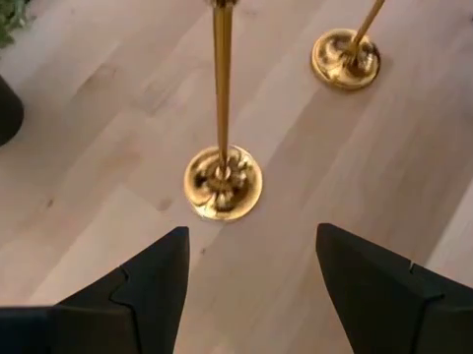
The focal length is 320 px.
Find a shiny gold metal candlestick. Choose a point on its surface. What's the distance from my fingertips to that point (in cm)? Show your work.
Where the fingertips would meet: pixel (250, 235), depth ≈ 11.0 cm
Shiny gold metal candlestick: pixel (344, 54), depth ≈ 30.5 cm
Forward = object depth − fingertip depth = 30.5 − 11.0 = 19.5 cm
Right of the fingertips ≈ 10.8 cm
Down from the fingertips ≈ -14.0 cm
Straight-line distance = √(forward² + right² + down²) = √(19.5² + 10.8² + (-14.0)²) = 26.3 cm
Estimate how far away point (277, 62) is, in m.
0.314
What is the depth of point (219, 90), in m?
0.136
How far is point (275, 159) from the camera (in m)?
0.286
